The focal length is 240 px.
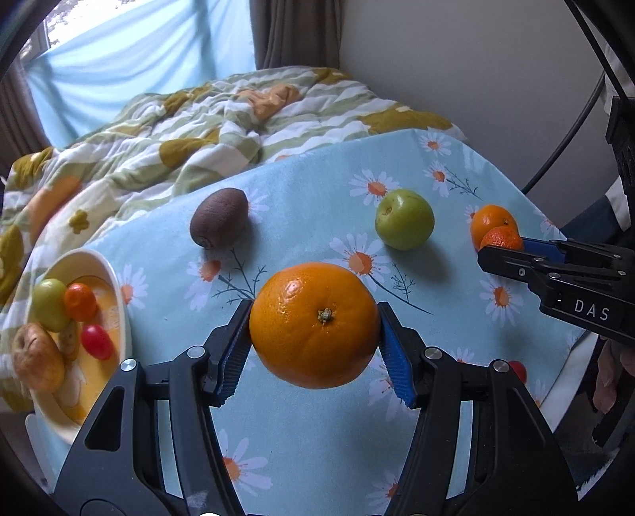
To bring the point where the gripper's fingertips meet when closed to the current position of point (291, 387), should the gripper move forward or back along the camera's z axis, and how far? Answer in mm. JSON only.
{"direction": "forward", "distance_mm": 25}

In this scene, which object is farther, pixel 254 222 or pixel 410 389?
pixel 254 222

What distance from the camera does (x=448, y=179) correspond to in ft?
0.933

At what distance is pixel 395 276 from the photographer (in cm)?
20.7

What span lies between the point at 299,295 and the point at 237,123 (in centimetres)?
63.1

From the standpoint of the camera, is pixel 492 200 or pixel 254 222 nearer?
pixel 254 222

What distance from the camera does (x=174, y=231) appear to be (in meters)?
0.227

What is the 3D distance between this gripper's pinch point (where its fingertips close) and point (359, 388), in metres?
0.084

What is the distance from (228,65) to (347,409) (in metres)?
1.559

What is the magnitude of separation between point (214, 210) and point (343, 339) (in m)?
0.163

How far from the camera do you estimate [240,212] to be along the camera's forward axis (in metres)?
0.211

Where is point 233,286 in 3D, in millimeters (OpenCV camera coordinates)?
(-70, 37, 198)

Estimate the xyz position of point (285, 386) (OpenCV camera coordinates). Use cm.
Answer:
(-2.2, 10.4, 15.6)

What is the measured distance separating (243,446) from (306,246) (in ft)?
0.590

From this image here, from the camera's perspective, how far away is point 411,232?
0.633ft

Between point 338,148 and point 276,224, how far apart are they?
0.145m

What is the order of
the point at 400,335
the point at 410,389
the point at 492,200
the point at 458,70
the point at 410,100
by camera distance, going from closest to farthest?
the point at 410,389 → the point at 400,335 → the point at 492,200 → the point at 458,70 → the point at 410,100

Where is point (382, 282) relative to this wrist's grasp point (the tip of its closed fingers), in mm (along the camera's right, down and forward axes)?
(58, -1, 73)

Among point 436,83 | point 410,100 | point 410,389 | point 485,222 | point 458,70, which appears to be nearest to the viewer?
point 410,389

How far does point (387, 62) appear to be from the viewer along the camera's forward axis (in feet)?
2.674

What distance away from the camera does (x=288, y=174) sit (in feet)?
0.901

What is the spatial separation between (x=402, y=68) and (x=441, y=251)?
0.938m

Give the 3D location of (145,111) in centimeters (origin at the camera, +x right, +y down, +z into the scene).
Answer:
(-69.7, -54.1, 71.4)

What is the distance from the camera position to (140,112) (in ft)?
2.349

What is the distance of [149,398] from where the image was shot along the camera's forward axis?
5.7 centimetres

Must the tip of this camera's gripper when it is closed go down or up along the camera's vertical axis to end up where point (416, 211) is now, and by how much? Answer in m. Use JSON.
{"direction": "up", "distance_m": 0.061}

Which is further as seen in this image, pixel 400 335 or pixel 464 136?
pixel 464 136
